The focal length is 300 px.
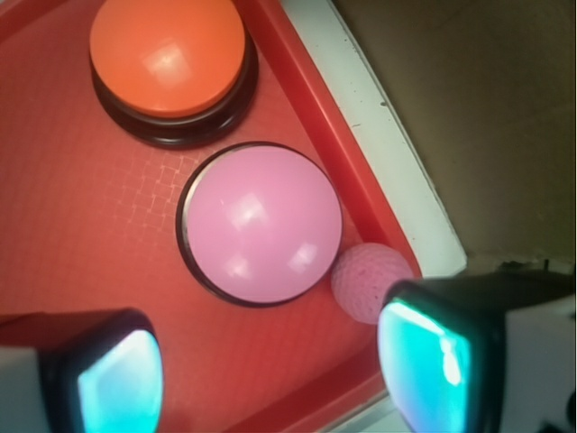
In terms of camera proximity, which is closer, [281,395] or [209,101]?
[209,101]

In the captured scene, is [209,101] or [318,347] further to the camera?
[318,347]

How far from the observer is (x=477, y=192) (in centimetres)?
15.9

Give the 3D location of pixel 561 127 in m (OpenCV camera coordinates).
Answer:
(0.115, -0.037, 0.106)

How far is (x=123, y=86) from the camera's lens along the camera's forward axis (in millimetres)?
130

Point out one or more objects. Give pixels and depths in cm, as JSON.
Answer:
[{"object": "pink button", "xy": [261, 224], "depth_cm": 13.0}]

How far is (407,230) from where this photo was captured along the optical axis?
0.18 metres

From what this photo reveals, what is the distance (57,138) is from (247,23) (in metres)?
0.12

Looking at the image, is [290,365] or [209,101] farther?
[290,365]

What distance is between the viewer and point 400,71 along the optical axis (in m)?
0.17

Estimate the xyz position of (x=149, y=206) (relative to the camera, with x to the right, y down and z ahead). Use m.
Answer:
(-0.067, -0.008, 0.159)

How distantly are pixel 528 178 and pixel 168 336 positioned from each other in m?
0.20

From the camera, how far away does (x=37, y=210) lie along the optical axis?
15.1 cm

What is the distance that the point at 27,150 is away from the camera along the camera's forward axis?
5.95 inches

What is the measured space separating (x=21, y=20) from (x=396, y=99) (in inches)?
9.05

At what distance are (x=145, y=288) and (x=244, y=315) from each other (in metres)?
0.06

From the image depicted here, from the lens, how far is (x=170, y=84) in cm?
13.2

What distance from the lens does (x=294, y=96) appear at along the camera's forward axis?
0.545ft
